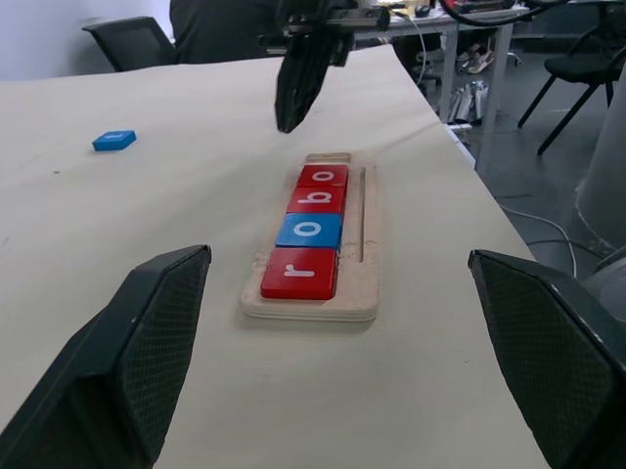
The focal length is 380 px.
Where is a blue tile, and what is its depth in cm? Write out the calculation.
Location: (303, 230)
Edges: (281, 229), (341, 231)
Span in pixels = √((341 − 281)² + (231 − 229)²) = 60 px
Real span ≈ 3.2 cm
Distance = focal length × real span ÷ span in pixels = 380 × 3.2 ÷ 60 = 20.3 cm
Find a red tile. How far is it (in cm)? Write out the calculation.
Location: (298, 273)
Edges: (265, 274), (335, 274)
Span in pixels = 335 − 265 = 70 px
Real span ≈ 3.2 cm
Distance = focal length × real span ÷ span in pixels = 380 × 3.2 ÷ 70 = 17.4 cm
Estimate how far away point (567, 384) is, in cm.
6.5
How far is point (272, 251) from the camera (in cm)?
18.9
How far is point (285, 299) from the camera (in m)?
0.17
